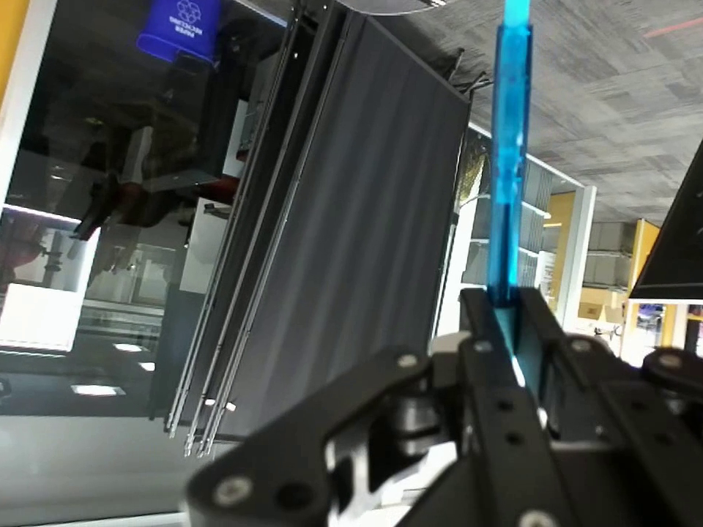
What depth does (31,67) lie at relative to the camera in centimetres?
178.3

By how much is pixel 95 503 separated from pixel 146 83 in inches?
87.55

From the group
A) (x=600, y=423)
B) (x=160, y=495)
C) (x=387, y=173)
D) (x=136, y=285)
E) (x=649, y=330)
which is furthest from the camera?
(x=649, y=330)

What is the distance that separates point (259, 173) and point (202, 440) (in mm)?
974

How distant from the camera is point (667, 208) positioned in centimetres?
381.8

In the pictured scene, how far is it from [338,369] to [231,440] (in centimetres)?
49.2

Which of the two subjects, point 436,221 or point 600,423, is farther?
point 436,221

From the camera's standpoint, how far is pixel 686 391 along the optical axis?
0.348ft

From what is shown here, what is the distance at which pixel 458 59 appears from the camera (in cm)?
245.8

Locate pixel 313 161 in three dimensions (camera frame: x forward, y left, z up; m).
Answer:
(2.028, 0.137, 0.381)

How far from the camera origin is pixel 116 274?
11.312 feet

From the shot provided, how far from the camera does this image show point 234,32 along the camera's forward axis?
95.61 inches

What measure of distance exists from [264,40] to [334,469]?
8.571 ft

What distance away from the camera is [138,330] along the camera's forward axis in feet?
11.232

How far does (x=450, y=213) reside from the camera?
2.642 meters

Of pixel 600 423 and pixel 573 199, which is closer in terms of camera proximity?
pixel 600 423

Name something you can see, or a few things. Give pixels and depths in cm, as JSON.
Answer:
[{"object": "slim teal plastic pen", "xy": [509, 162], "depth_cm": 15.1}]

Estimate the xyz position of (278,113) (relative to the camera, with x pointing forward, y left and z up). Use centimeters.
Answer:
(209.2, 27.4, 57.6)
